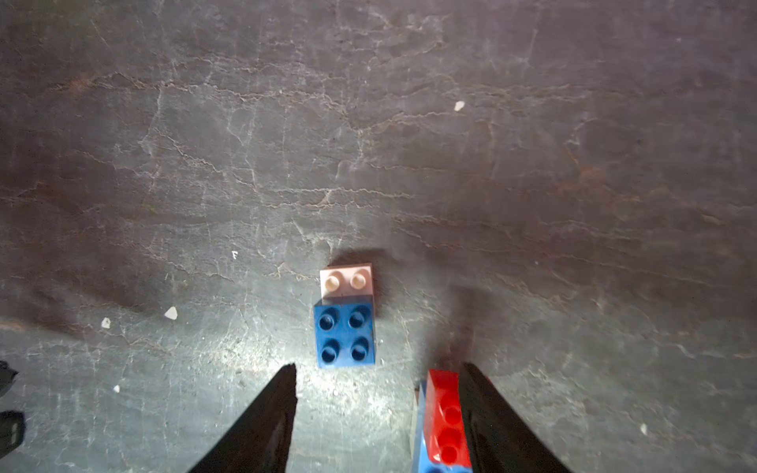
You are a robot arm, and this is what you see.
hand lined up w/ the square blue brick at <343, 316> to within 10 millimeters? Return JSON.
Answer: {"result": false}
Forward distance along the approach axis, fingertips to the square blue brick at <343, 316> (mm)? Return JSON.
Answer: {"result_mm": 48}
